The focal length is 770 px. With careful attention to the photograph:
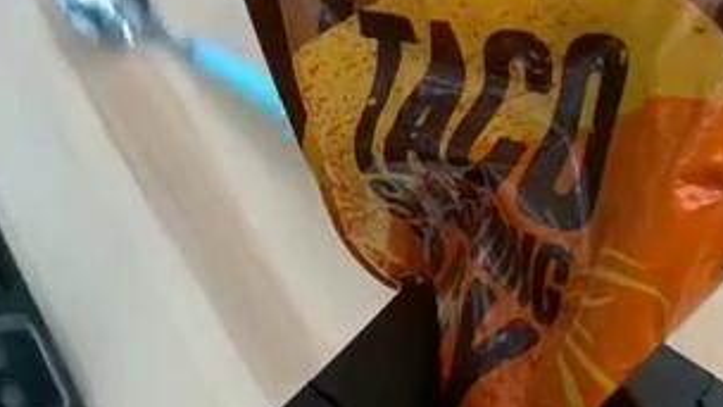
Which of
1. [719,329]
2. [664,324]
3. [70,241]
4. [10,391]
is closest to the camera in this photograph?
[664,324]

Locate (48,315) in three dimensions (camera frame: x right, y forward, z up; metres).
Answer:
(-0.124, 0.320, -0.044)

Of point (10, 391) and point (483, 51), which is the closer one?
point (483, 51)

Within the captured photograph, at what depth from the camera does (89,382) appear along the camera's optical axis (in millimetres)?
310

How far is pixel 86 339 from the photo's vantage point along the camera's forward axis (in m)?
0.313

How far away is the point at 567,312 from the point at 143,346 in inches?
10.16

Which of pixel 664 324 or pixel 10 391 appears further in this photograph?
pixel 10 391

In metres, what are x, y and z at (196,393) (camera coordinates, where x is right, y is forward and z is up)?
(-0.060, 0.293, -0.070)

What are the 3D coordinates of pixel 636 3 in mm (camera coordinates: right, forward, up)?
(25, 69, 18)

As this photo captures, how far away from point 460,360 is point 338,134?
0.028 m

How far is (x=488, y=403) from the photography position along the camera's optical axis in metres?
0.075

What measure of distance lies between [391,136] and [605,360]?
3.2cm

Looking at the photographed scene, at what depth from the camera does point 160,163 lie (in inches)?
12.22

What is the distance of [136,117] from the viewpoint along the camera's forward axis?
0.316 metres

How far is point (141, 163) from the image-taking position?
31.3 centimetres

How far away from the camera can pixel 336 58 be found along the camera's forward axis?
3.31 inches

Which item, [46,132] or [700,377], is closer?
[700,377]

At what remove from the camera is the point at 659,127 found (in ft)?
0.219

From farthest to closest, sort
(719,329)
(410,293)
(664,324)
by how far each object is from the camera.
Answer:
(719,329) → (410,293) → (664,324)

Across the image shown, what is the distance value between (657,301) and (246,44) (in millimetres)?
255

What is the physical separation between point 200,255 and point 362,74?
22.6 centimetres

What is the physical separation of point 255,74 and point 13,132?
11.7 centimetres

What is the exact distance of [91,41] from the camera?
328 millimetres
